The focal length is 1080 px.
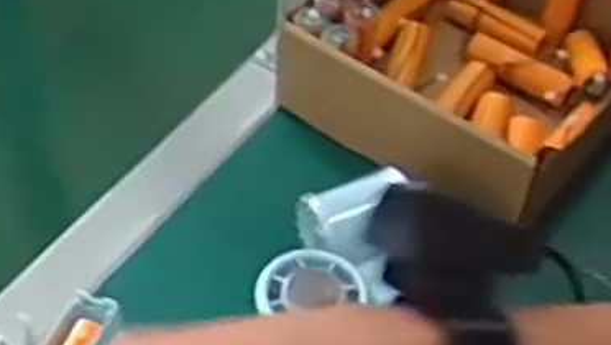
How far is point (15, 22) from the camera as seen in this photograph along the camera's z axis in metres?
0.955

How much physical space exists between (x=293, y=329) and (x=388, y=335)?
0.034m

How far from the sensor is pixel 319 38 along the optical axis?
2.154 ft

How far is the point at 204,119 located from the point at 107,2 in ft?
1.224

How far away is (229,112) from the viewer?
2.432ft

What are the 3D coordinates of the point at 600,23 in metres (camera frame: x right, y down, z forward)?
(0.198, -0.100, 0.743)

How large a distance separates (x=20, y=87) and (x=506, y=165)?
538 mm

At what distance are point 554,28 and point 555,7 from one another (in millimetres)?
15

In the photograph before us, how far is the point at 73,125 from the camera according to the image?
1.019 meters

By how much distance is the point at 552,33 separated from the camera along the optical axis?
75.2 cm

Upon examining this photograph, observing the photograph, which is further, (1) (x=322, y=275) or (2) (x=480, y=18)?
(2) (x=480, y=18)

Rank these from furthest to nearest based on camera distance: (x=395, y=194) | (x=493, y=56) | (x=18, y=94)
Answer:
(x=18, y=94)
(x=493, y=56)
(x=395, y=194)

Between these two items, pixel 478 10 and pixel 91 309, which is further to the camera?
pixel 478 10

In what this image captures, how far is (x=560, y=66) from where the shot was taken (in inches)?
28.49

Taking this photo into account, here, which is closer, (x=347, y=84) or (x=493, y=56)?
(x=347, y=84)

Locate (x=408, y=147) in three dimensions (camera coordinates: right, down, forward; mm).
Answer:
(60, -15, 644)

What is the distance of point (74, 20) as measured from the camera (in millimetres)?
999

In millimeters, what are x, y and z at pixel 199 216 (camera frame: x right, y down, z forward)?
(-62, 26, 629)

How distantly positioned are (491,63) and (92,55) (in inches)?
17.78

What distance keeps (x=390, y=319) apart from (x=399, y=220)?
0.122 feet

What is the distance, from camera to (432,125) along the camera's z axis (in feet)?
2.038

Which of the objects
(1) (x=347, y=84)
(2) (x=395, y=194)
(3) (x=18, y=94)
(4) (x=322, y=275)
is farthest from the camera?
(3) (x=18, y=94)

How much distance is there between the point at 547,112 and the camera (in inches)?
28.03
